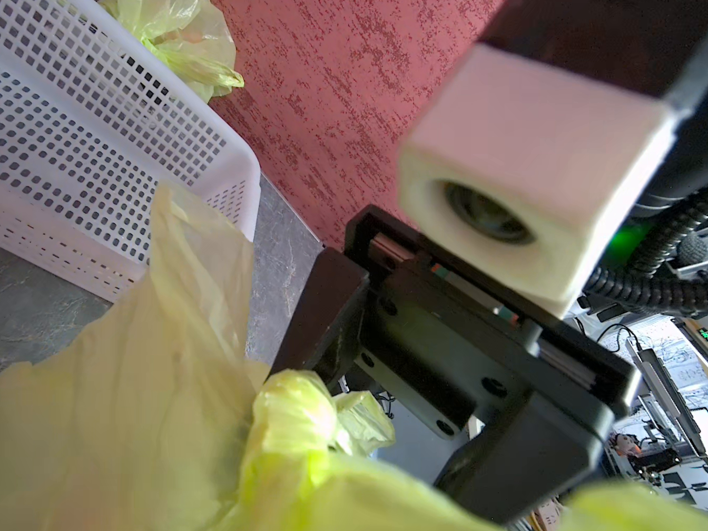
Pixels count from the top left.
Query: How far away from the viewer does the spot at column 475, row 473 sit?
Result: ~3.9 inches
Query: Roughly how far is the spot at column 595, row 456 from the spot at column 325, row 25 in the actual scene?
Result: ~26.8 inches
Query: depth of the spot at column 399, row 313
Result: ~5.1 inches
